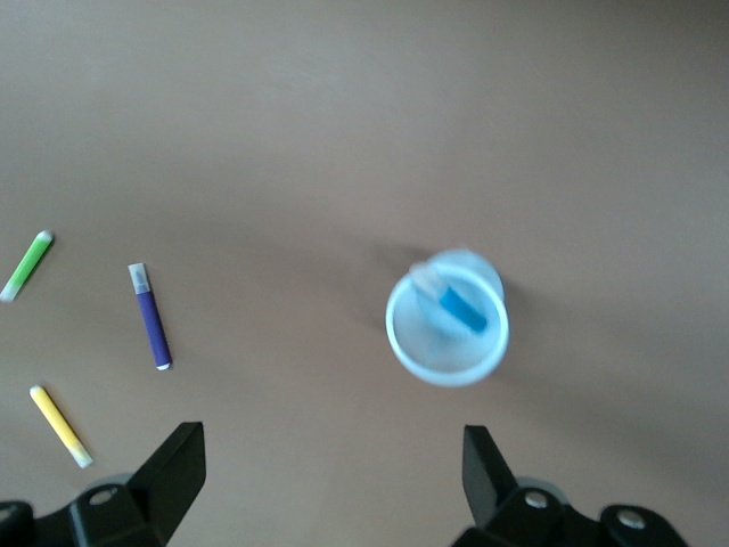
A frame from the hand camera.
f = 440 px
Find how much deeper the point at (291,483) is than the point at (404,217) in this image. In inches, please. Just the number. 4.1
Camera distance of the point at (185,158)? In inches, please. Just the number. 18.8
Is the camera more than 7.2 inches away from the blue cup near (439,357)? yes
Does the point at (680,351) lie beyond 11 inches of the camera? yes
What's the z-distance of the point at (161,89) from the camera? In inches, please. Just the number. 18.5
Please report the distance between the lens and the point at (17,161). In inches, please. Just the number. 21.9
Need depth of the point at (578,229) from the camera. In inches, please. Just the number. 14.6
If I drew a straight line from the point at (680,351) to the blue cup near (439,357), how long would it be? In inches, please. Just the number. 7.9
